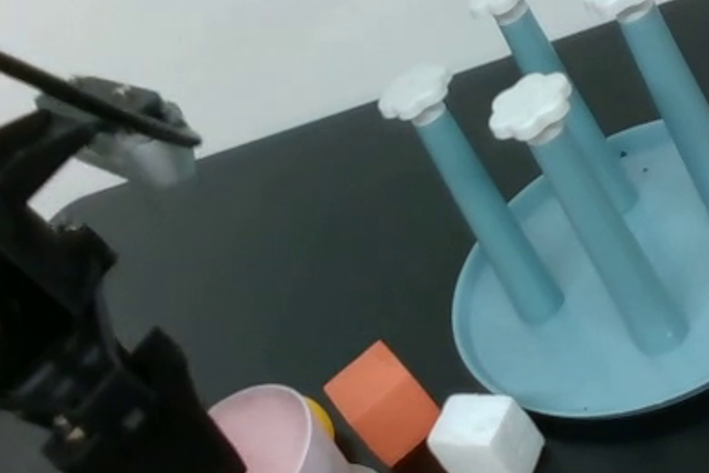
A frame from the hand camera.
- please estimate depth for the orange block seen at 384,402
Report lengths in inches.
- The orange block seen at 384,402 has a depth from the camera of 16.9 inches.
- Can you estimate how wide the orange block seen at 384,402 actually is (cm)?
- Width-wise, the orange block seen at 384,402 comes in at 4.3 centimeters.
